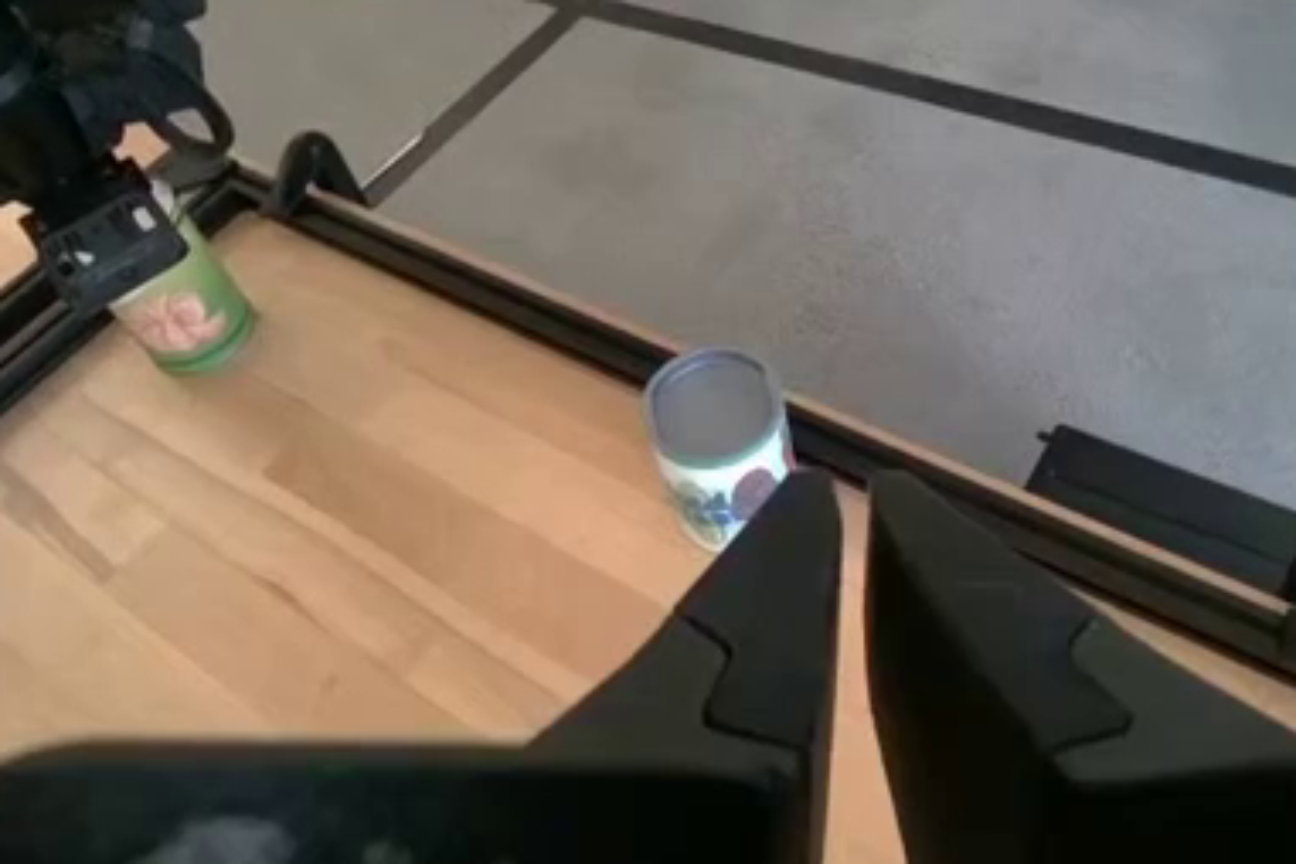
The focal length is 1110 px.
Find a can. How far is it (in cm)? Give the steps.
Pixel: (716, 406)
Edges: (658, 465), (787, 422)
Apparent size = √((787 - 658)² + (465 - 422)²) = 136 px
Real size ≈ 6.0 cm
Distance = focal length × real size / apparent size = 1110 × 6.0 / 136 = 49.0 cm
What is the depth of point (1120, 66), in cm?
205.2
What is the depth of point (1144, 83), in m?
2.015
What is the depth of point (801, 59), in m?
2.200
